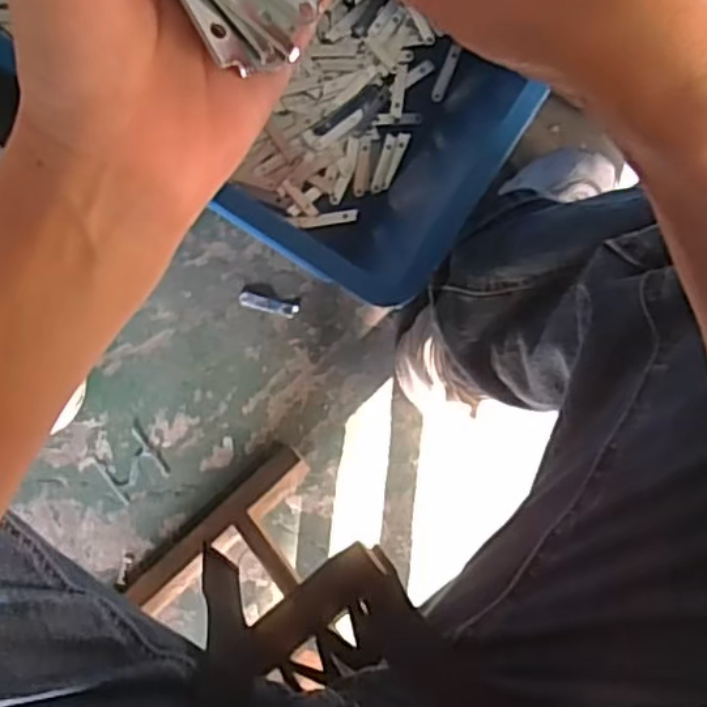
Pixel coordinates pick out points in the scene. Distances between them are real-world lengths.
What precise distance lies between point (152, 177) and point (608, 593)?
0.266m

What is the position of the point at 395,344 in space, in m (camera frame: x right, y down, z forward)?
(0.036, -0.009, 0.742)

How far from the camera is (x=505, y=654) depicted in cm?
38.7

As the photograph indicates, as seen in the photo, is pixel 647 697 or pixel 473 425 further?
pixel 473 425

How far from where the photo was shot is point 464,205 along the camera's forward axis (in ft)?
1.742

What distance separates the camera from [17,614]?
308 mm

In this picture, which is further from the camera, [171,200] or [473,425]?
[473,425]

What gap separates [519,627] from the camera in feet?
1.262

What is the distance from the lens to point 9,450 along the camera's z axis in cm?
21.6

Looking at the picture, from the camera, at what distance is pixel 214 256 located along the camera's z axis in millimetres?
704

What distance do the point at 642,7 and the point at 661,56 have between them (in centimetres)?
1.2

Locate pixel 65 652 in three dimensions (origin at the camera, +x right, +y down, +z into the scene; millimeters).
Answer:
(-120, 125, 332)

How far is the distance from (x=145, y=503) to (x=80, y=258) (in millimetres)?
557

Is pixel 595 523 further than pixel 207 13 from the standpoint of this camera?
Yes

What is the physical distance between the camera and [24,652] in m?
0.312

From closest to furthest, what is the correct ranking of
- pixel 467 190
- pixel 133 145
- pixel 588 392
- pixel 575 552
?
pixel 133 145 < pixel 575 552 < pixel 588 392 < pixel 467 190

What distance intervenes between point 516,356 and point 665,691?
0.842 ft

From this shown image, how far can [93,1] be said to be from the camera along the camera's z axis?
193mm

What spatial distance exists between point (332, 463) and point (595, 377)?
1.264ft

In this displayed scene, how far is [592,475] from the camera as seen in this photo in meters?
0.381

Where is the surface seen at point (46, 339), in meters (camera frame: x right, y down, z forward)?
(-0.082, -0.004, 0.210)

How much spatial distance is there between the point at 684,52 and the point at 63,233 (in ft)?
0.498

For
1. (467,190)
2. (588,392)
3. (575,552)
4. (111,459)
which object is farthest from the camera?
(111,459)
